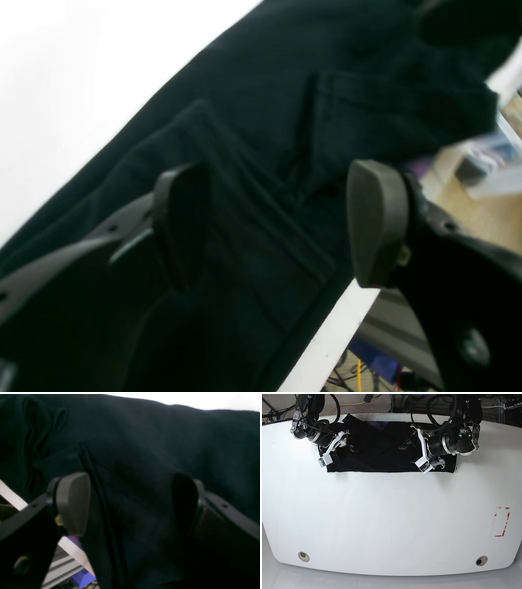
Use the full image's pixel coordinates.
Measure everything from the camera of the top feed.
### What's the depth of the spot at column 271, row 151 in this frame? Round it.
approximately 0.21 m

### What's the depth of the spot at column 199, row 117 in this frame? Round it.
approximately 0.20 m

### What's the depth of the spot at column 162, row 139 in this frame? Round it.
approximately 0.19 m

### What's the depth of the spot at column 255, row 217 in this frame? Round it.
approximately 0.20 m

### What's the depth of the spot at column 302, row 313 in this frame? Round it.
approximately 0.20 m

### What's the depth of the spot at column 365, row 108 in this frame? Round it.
approximately 0.21 m

